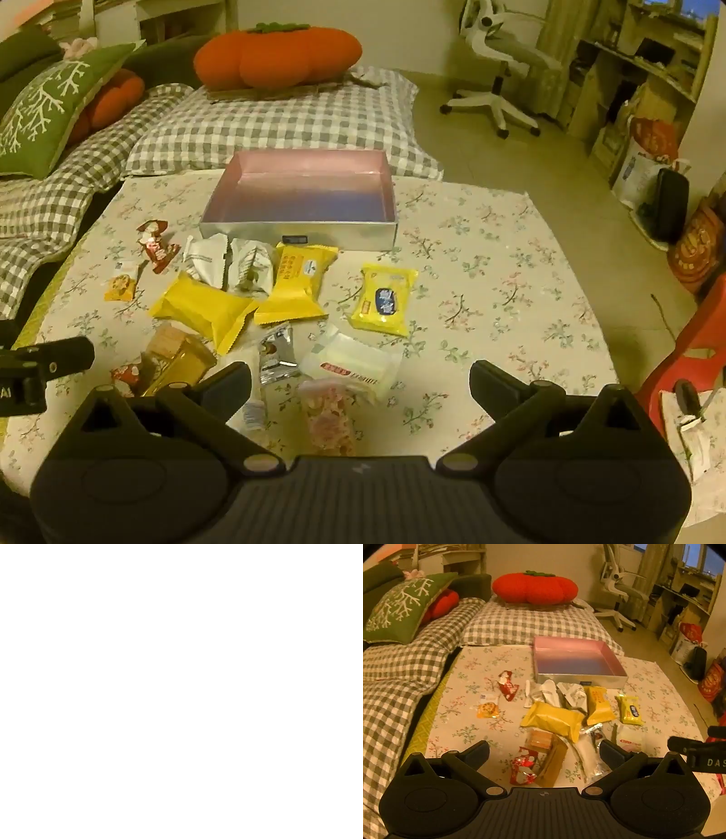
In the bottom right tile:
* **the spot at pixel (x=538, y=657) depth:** 51.4 cm
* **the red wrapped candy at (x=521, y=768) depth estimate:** 25.9 cm
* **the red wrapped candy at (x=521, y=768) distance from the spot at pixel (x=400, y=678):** 43.8 cm
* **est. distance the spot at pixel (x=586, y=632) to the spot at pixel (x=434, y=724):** 54.9 cm
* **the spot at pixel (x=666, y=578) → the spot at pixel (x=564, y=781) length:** 288.0 cm
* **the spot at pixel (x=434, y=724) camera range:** 31.3 cm
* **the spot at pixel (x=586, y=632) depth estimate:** 55.9 cm
